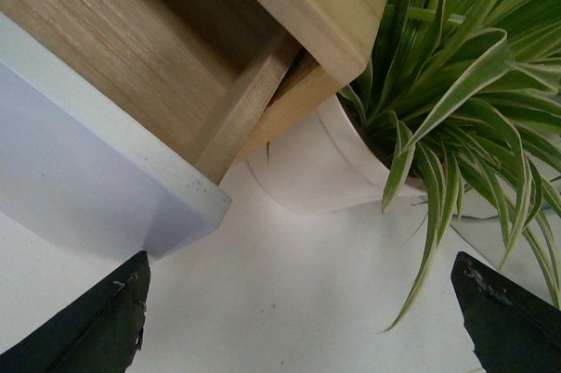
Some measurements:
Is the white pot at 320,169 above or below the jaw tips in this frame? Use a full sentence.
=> The white pot at 320,169 appears above the jaw tips in the frame.
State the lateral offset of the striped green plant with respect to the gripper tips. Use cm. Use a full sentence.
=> The side-to-side move that centers the gripper on the striped green plant is 6.3 centimeters to the right.
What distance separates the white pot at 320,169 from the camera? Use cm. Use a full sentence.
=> Along the camera's viewing axis, the white pot at 320,169 is 29.2 centimeters out.
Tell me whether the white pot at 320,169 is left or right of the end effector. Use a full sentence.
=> Relative to the end effector, the white pot at 320,169 falls on the right.
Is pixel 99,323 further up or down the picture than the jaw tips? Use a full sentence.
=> Pixel 99,323 is further down in the picture.
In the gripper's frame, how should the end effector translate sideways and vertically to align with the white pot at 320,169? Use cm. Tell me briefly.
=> It's 3.6 centimeters to the right and 7.0 centimeters down.
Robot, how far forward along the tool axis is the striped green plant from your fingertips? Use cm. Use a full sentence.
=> The fingertips would draw even with the striped green plant after a forward move of 6.1 centimeters.
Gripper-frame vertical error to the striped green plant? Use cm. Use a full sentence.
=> In the gripper's frame, the striped green plant sits relative to its pointing line, up or down, at 2.7 centimeters up.
